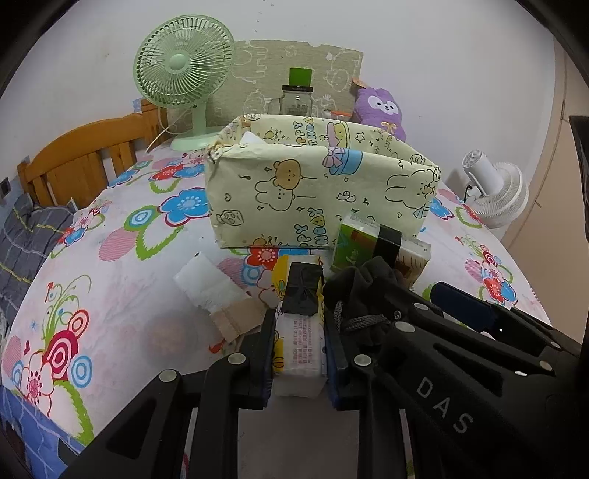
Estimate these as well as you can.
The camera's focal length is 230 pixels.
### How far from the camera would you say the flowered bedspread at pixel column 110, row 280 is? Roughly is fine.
6in

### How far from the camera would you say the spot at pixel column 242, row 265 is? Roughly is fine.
8in

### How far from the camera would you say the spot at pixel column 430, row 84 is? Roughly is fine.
18in

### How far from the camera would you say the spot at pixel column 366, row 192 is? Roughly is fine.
7in

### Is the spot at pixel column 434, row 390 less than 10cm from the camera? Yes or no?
yes

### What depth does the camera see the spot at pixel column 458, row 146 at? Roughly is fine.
24in

